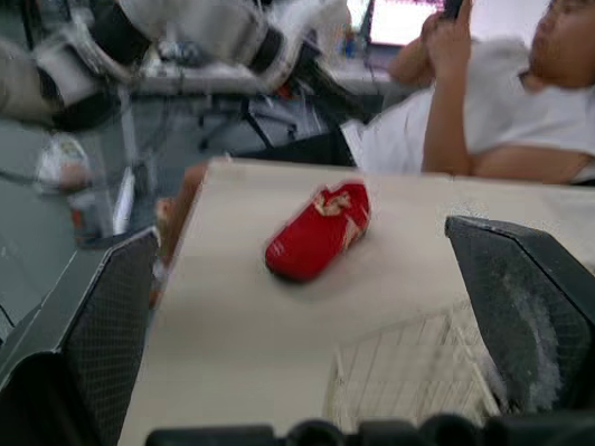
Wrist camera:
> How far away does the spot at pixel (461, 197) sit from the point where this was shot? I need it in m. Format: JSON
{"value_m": 0.67}
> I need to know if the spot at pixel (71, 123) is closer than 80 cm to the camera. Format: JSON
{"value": true}
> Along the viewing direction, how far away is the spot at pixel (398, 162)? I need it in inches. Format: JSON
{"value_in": 40}
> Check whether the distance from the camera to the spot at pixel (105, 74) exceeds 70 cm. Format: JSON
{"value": false}
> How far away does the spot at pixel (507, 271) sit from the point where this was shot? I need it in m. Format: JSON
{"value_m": 0.08}
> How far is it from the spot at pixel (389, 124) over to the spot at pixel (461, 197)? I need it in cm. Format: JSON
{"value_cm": 44}
